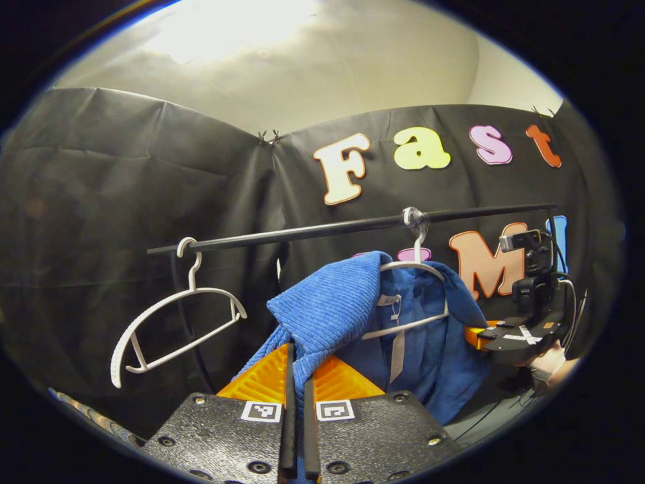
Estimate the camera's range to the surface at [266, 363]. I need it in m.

0.101

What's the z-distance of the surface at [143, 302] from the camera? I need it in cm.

39.1

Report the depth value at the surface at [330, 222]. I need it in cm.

99.2

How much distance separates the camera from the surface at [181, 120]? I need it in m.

0.593

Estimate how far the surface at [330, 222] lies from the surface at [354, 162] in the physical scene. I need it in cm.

34.2

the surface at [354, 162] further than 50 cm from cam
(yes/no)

yes

